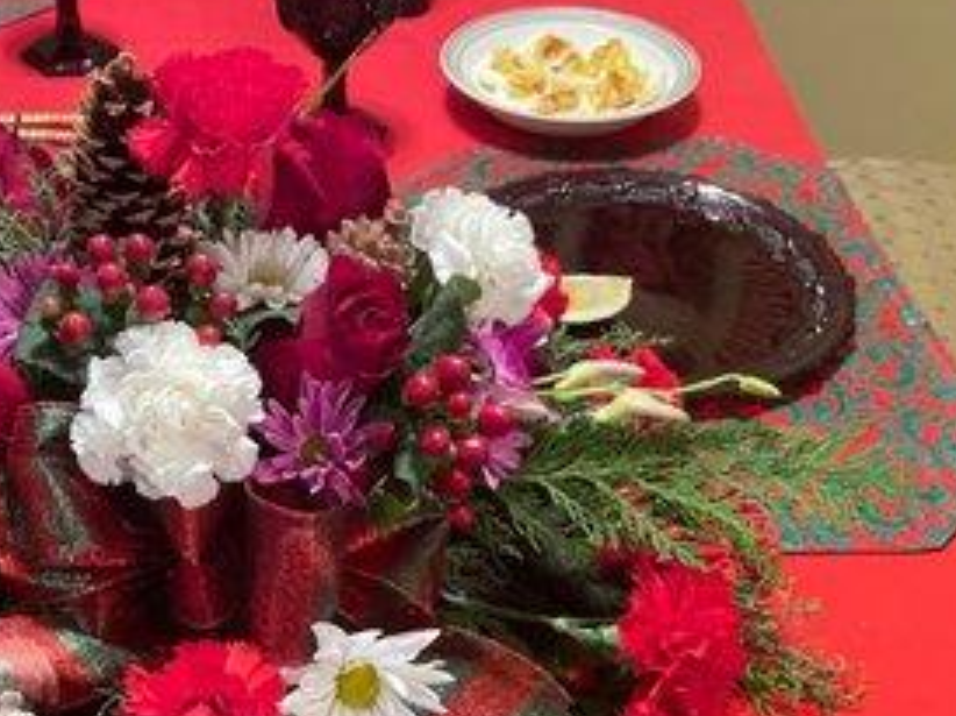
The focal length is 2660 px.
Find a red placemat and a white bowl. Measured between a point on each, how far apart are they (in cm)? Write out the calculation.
Red placemat: pixel (870, 375), depth ≈ 182.2 cm
White bowl: pixel (584, 33), depth ≈ 221.5 cm
Offset in the image plane ≈ 33.8 cm
Depth offset = 221.5 − 182.2 = 39.3 cm
Distance = √(offset in the image plane² + depth offset²) = √(33.8² + 39.3²) = 51.8 cm
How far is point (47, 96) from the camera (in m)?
2.167
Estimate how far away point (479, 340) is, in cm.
154.7
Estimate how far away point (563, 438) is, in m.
1.569
